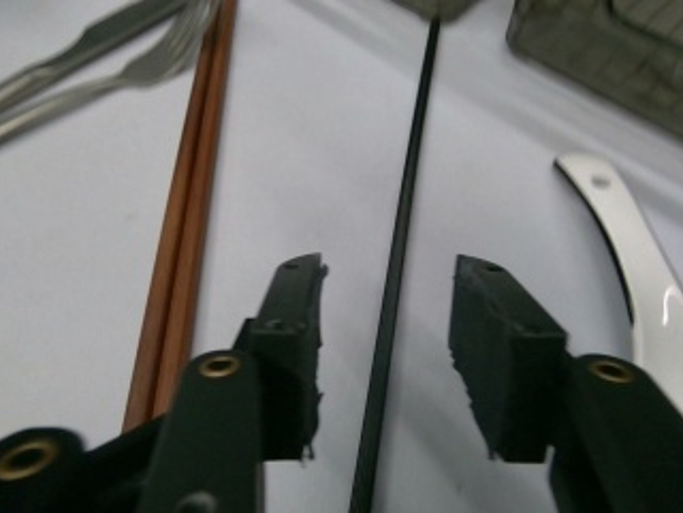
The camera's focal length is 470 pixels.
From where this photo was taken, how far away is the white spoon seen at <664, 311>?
Approximately 5.2 in
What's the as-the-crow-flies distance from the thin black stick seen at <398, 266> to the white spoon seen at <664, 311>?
Approximately 3.0 in
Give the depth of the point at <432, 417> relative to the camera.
Approximately 5.1 in
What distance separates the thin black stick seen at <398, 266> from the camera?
Approximately 6.0 in
